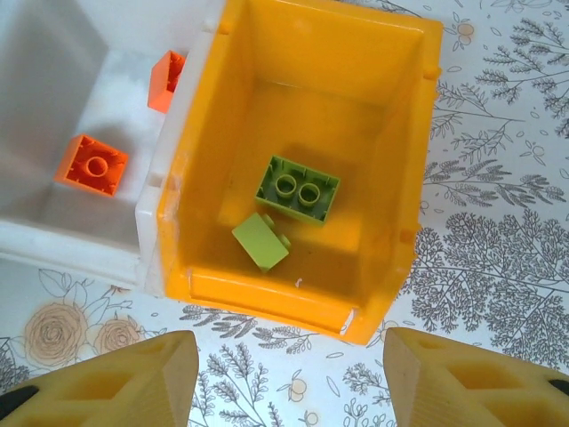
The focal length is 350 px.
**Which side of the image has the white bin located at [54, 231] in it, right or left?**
Left.

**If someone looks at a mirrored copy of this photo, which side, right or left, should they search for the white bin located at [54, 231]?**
Right.

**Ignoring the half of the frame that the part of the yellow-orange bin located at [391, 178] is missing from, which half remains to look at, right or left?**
Right.

